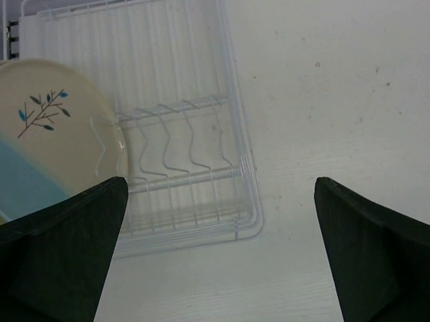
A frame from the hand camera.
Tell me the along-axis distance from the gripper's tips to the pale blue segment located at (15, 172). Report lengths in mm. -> 85
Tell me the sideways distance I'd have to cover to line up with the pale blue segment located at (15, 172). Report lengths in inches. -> left by 7.8
